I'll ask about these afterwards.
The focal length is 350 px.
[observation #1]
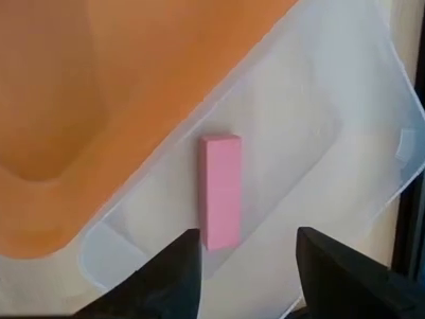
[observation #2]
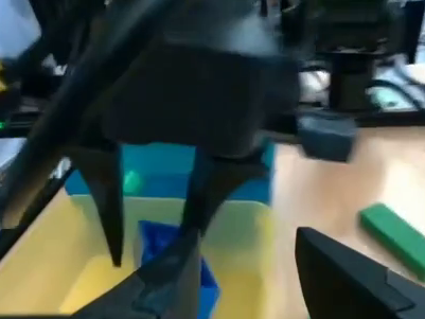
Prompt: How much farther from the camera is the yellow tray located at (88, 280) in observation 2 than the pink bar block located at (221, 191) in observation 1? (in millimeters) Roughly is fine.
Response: 85 millimeters

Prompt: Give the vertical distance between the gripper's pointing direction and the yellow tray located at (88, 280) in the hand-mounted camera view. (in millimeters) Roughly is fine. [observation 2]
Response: down: 128 millimeters

